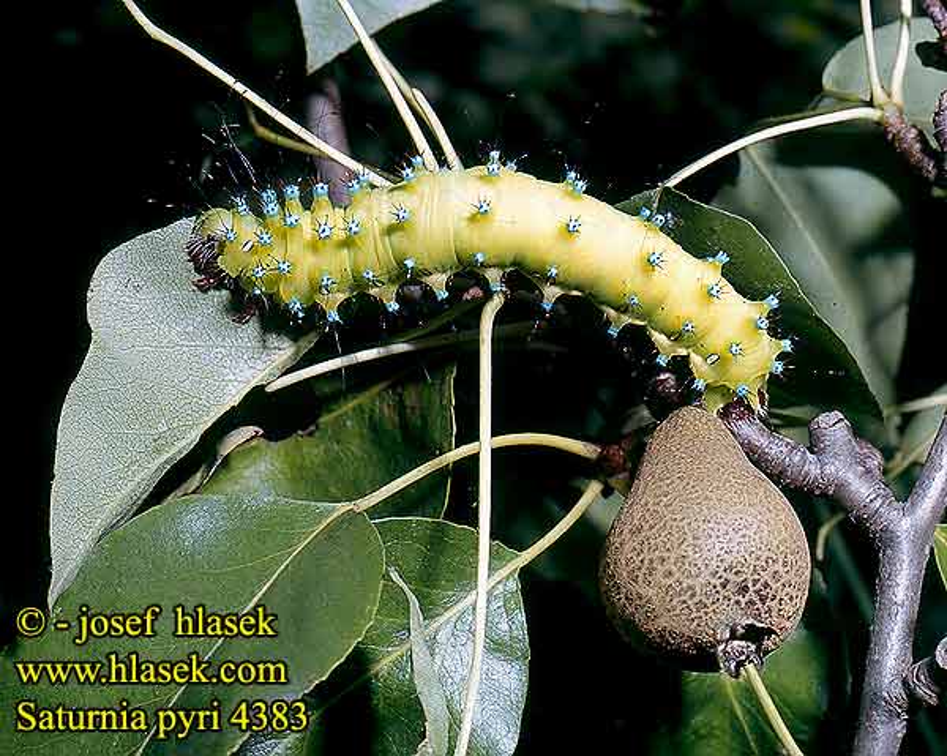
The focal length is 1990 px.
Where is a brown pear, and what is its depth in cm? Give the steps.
Location: (703, 553)
Edges: (684, 407), (725, 669)
Apparent size = sqrt((725 - 684)^2 + (669 - 407)^2) = 265 px
Real size: about 3.7 cm
Depth = focal length * real size / apparent size = 1990 * 3.7 / 265 = 27.8 cm
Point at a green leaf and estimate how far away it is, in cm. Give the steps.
Location: (147, 387)
Edges: (49, 598), (188, 220)
Apparent size = sqrt((188 - 49)^2 + (598 - 220)^2) = 403 px
Real size: about 6.2 cm
Depth = focal length * real size / apparent size = 1990 * 6.2 / 403 = 30.6 cm
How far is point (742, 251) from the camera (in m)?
0.299
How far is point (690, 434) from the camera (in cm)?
29.4
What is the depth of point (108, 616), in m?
0.291
